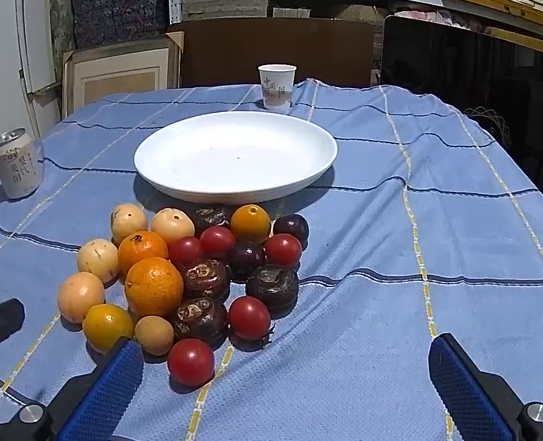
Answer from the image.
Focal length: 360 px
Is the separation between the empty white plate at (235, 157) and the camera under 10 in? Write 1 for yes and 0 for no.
0
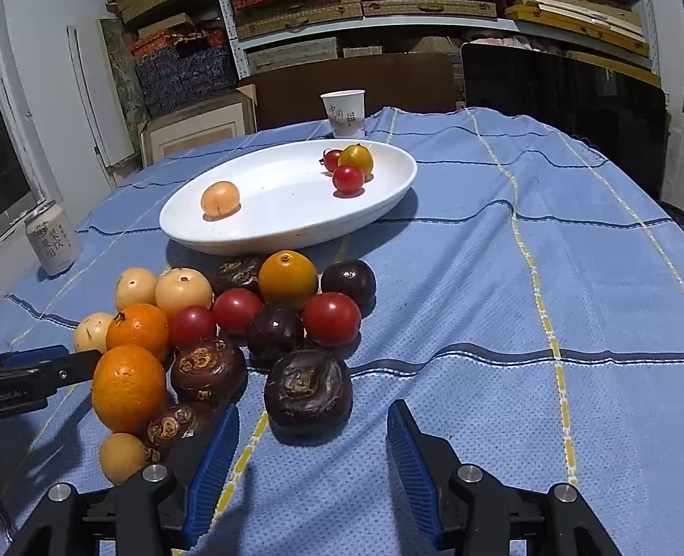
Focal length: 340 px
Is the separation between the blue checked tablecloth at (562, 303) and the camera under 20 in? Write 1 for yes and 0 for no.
1
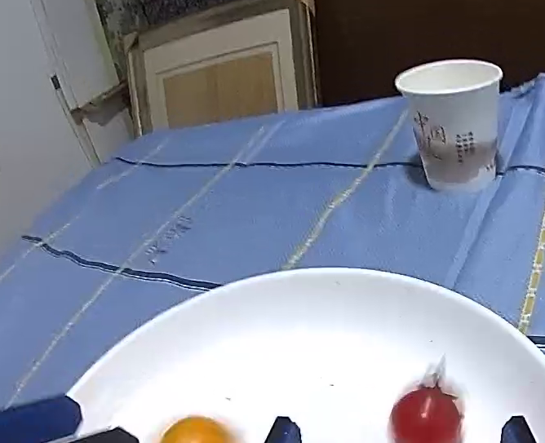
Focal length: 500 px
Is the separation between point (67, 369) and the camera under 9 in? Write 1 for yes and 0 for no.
0
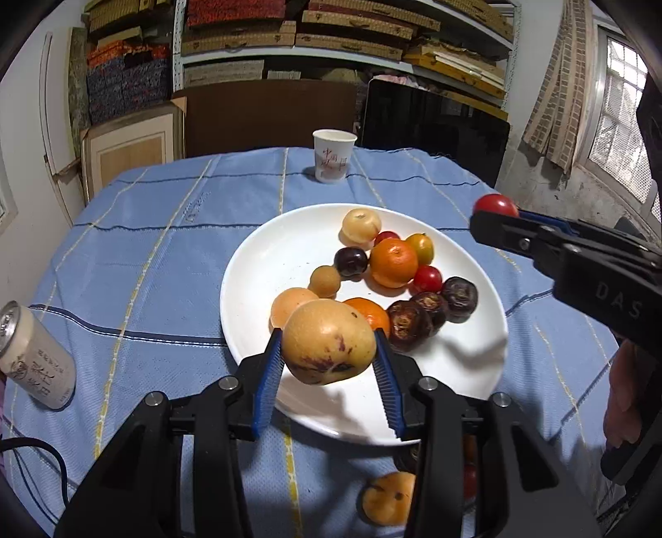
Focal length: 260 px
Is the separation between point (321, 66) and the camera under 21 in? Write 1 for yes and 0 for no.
0
